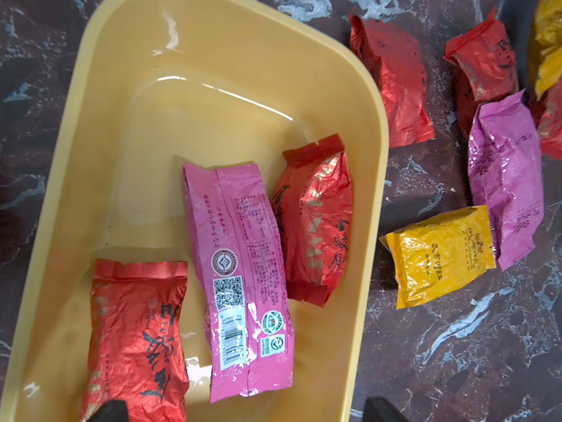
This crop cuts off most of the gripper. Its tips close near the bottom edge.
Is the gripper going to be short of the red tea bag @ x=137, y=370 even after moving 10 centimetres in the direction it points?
no

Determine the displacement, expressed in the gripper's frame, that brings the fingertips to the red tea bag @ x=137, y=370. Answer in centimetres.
Move 5.7 centimetres to the left, 4.4 centimetres down and 5.3 centimetres forward.

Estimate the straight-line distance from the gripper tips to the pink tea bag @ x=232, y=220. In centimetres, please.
Close to 11.1 centimetres.

